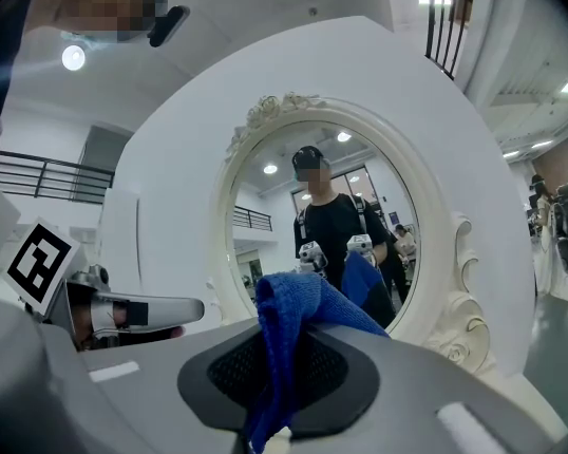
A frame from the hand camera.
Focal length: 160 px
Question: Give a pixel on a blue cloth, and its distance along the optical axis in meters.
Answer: (x=288, y=317), 0.076 m

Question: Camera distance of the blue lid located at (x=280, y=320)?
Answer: I can't see the blue lid here.

